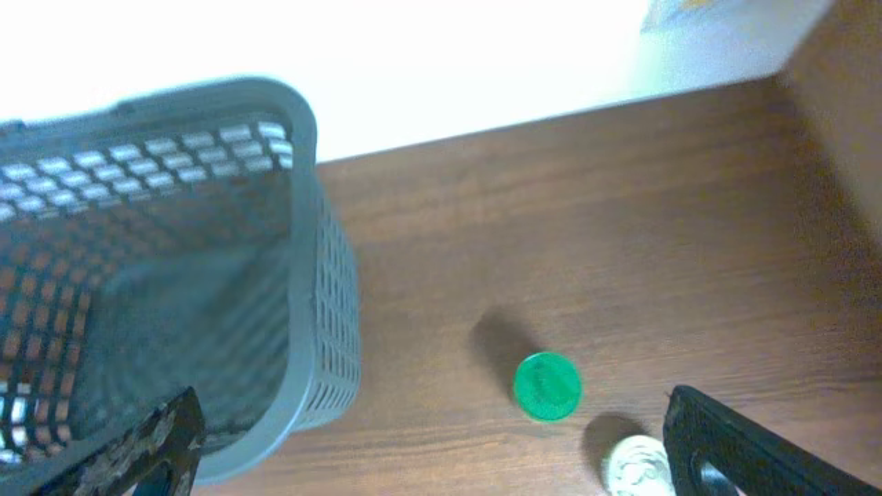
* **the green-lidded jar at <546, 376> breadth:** 63 millimeters
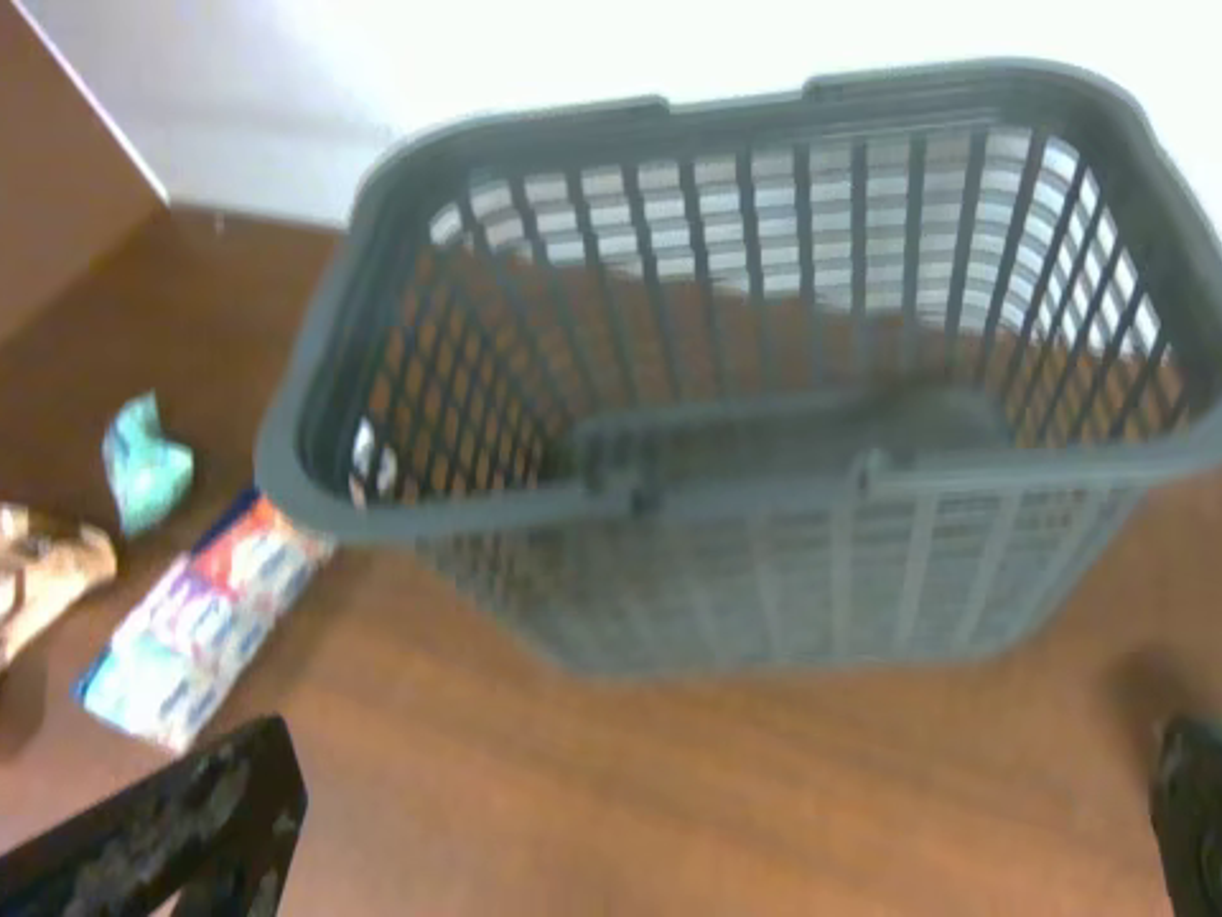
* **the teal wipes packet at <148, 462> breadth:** 71 millimeters
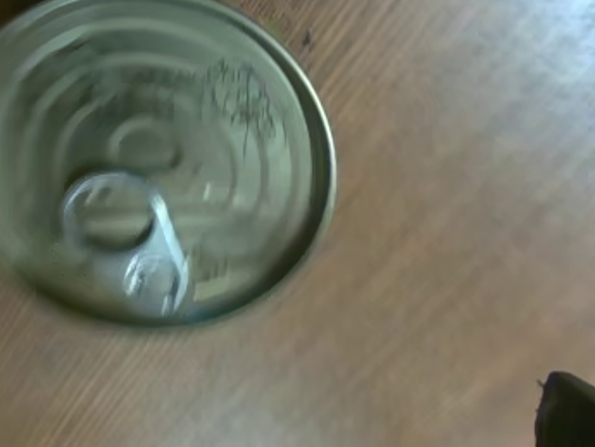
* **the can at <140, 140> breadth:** 74 millimeters
